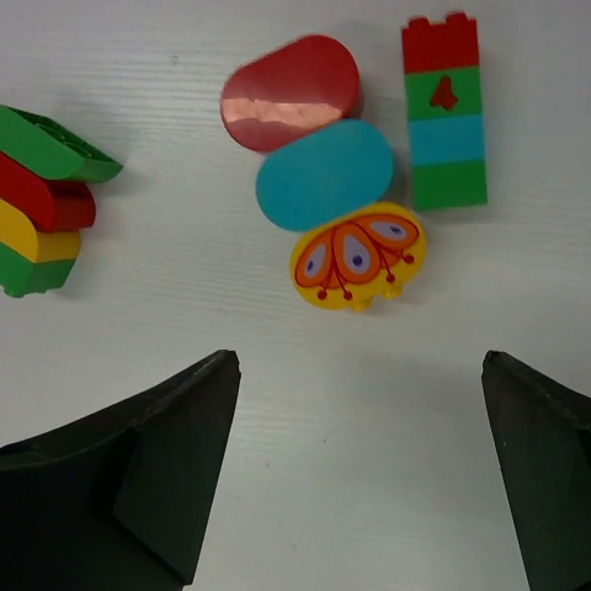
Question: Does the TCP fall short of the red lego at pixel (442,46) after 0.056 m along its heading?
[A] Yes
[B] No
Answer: A

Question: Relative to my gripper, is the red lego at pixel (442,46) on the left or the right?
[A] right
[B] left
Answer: A

